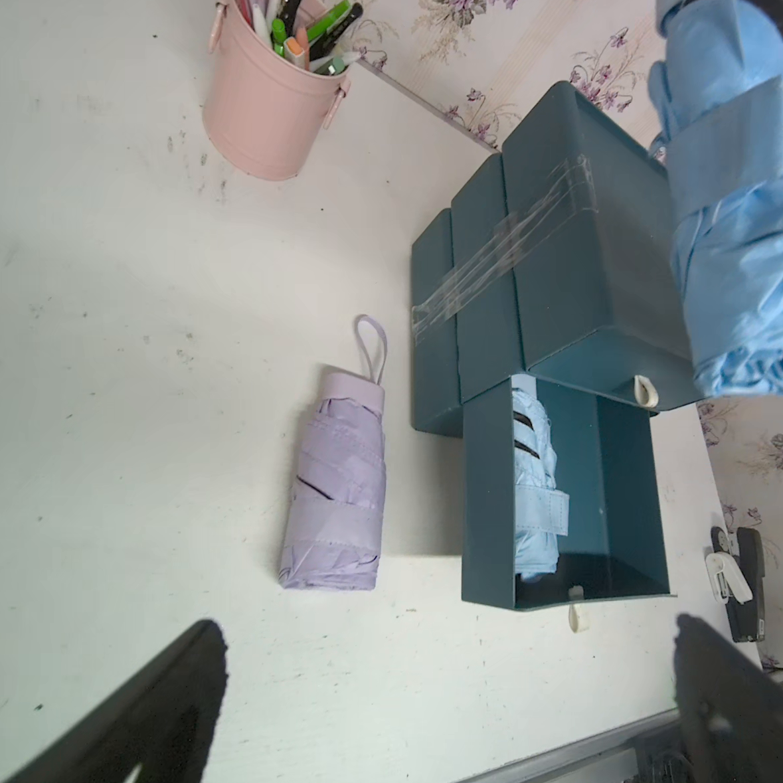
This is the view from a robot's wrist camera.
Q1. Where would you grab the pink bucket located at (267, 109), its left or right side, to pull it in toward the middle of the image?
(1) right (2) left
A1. 1

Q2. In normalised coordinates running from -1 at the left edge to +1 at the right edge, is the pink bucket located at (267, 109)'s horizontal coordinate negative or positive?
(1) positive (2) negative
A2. 2

